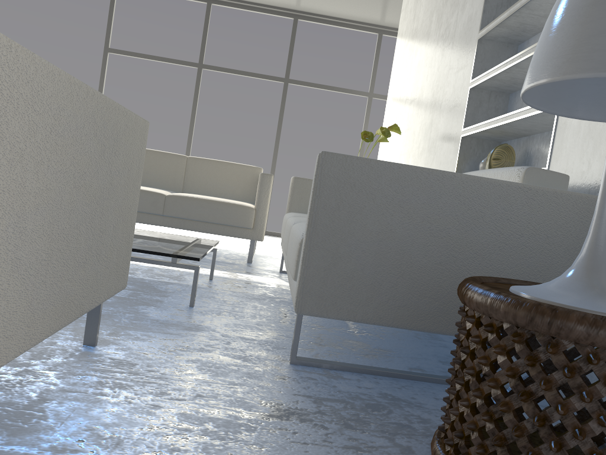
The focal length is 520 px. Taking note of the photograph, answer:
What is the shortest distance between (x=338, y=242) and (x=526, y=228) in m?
0.51

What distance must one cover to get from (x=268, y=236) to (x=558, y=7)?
16.4ft

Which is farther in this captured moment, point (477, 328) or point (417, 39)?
point (417, 39)

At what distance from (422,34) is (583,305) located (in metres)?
3.48

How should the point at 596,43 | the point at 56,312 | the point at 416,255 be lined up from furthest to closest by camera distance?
the point at 416,255 > the point at 56,312 > the point at 596,43

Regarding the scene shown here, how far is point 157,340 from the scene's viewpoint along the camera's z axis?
1.49 meters

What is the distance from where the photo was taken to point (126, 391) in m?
1.10

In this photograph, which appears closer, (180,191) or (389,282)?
(389,282)

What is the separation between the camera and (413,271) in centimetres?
141

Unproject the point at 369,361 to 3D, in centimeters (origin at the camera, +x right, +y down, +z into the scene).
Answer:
(20, 41, 161)

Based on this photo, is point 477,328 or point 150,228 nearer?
point 477,328

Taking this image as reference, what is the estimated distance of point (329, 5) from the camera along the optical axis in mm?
5467

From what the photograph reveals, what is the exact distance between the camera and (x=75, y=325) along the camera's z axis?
1505 mm

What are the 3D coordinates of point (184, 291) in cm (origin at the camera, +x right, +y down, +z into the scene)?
(-50, 27, 221)

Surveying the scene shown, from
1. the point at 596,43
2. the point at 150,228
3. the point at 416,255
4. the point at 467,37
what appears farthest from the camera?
the point at 150,228

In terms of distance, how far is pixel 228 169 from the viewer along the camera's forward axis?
12.9ft

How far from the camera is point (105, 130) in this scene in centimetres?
101

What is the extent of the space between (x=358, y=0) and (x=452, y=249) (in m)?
4.46

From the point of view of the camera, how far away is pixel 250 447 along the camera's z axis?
0.95m

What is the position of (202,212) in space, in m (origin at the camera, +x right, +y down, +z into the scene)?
(-0.64, -0.10, 3.34)

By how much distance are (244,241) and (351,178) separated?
3521mm

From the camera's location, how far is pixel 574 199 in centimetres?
142

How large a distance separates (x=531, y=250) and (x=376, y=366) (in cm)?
55
